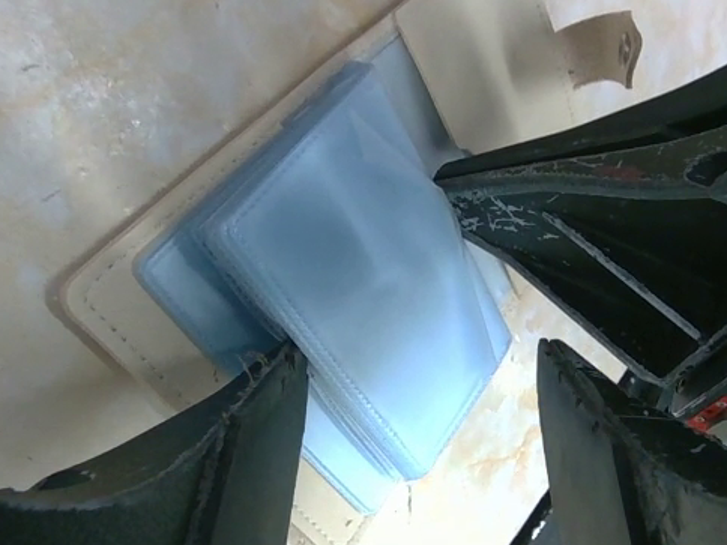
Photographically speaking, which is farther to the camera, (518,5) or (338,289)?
(518,5)

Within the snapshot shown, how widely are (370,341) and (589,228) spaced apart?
60 millimetres

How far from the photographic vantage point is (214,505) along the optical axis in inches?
3.26

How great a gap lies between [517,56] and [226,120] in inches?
4.09

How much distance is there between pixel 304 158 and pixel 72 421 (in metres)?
0.071

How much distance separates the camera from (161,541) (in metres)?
0.067

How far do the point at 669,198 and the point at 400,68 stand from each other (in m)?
0.077

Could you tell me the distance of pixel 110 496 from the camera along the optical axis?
65 millimetres

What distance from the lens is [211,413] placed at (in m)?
0.100

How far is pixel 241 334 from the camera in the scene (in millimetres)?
148

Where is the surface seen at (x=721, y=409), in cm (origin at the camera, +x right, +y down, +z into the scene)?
(8.4, 3.2, 14.4)

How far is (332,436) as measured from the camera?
167 mm

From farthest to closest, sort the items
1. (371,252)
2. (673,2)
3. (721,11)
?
(721,11), (673,2), (371,252)

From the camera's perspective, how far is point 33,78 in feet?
0.390

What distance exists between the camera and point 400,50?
0.561 feet

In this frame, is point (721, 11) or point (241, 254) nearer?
point (241, 254)

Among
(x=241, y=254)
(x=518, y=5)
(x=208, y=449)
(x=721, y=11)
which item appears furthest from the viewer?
(x=721, y=11)

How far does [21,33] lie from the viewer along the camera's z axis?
116 millimetres

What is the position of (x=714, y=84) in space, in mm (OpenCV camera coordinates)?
(74, -40, 130)

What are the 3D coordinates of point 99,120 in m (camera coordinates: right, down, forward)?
(-0.050, -0.029, 0.127)

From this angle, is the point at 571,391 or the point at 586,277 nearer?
the point at 571,391

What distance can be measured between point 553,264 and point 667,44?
0.512 feet

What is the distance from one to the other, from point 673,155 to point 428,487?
13.2cm
